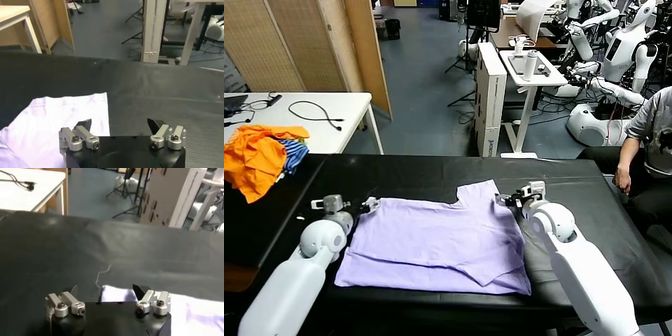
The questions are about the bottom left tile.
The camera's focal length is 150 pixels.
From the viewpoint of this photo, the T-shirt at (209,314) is 8.7 inches away.
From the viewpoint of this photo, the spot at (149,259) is 12.0 inches away.
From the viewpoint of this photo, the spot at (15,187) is 21.6 inches away.
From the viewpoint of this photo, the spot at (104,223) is 15.5 inches away.
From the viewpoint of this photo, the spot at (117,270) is 10.5 inches away.
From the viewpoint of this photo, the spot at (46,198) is 23.9 inches away.
